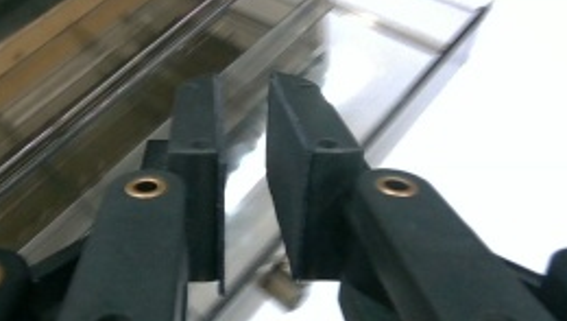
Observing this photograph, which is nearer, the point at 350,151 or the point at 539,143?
the point at 350,151

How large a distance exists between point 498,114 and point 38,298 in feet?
0.852

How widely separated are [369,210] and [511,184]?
7.75 inches

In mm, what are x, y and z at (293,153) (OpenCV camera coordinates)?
(1, -1, 88)

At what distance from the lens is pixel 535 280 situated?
70 millimetres

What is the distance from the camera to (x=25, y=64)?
23.9cm

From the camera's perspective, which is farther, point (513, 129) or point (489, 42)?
point (489, 42)

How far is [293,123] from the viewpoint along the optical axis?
3.53 inches

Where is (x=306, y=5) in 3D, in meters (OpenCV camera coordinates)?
(0.011, -0.075, 0.229)

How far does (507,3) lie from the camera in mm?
322

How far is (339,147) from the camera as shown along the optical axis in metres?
0.082

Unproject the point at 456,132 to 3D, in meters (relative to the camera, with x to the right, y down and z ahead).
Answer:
(0.090, -0.016, 0.267)

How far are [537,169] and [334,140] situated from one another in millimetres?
201

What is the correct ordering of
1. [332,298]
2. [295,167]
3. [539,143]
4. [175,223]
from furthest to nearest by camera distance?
[539,143] → [332,298] → [295,167] → [175,223]

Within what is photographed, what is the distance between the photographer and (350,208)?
82mm

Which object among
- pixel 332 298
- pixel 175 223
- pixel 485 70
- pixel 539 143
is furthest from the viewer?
pixel 485 70

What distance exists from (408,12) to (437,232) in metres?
0.288

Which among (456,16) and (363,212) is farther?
(456,16)

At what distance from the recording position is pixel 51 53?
0.803 ft

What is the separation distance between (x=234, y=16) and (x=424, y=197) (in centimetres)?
14.1

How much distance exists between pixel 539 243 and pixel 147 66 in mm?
185

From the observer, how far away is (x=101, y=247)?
6.0 centimetres

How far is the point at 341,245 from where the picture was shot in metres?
0.088
